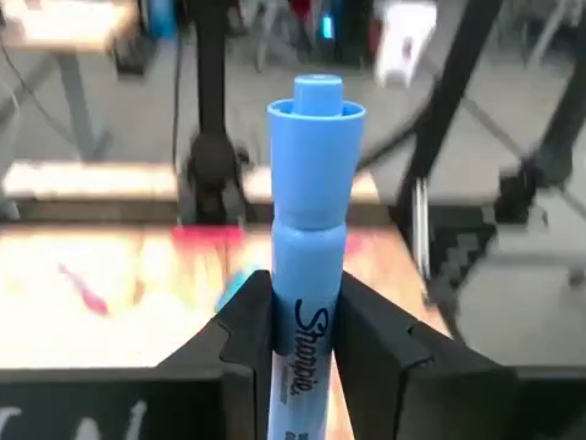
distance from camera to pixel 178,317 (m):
0.56
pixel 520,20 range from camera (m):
4.98
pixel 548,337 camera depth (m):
1.74
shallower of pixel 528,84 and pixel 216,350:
pixel 216,350
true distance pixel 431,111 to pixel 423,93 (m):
3.42
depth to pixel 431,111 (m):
0.63
